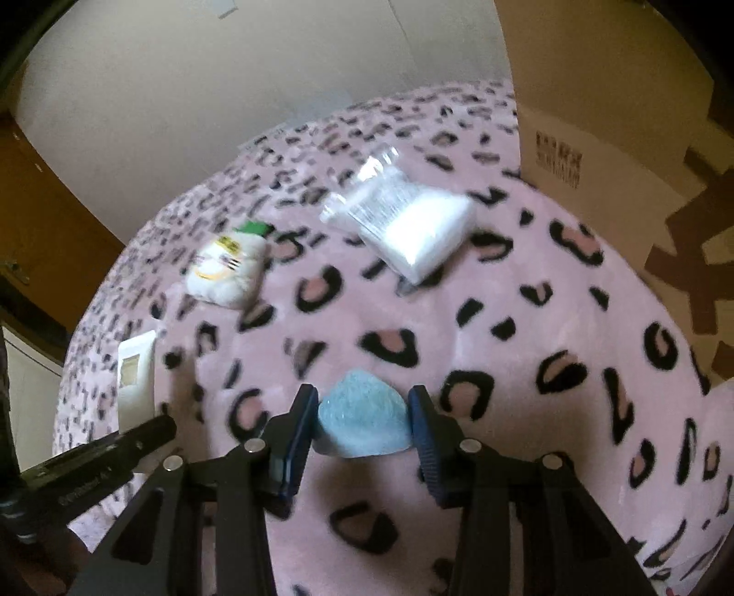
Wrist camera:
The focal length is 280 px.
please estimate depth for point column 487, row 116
25.2 cm

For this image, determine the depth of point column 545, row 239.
14.8 cm

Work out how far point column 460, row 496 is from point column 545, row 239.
16.0 cm

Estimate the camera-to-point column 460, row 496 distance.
6.1 cm

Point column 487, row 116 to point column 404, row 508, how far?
38.5 cm

